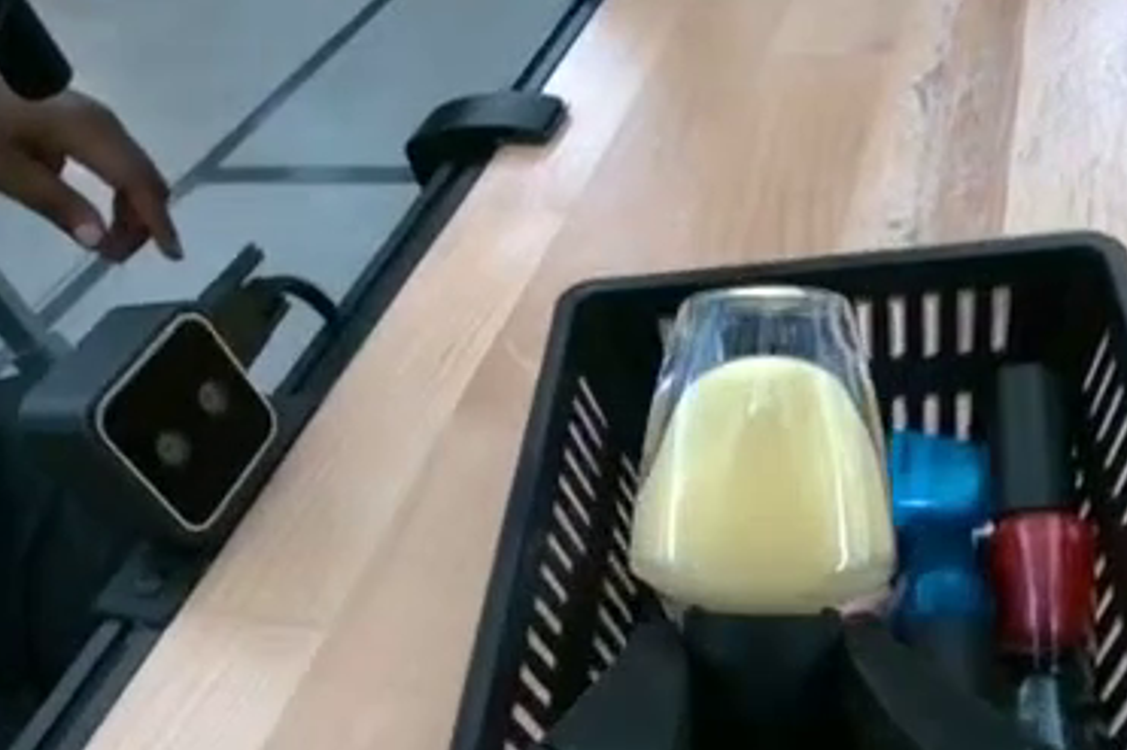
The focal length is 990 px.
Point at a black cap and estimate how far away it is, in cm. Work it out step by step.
Location: (1031, 393)
Edge pixels: (991, 439), (1066, 435)
Span in pixels = √((1066 − 991)² + (439 − 435)²) = 75 px
True span ≈ 1.4 cm
Distance = focal length × true span ÷ span in pixels = 990 × 1.4 ÷ 75 = 18.5 cm
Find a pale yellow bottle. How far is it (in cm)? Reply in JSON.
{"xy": [760, 535], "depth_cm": 9.3}
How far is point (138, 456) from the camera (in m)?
0.228
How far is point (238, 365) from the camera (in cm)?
25.5
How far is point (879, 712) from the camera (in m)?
0.082
